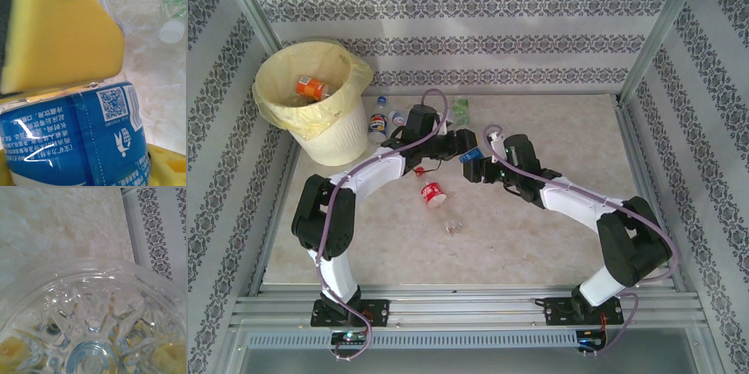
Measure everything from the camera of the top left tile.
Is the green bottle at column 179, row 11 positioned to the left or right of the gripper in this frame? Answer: right
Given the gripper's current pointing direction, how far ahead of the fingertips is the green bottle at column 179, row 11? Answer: 240 millimetres
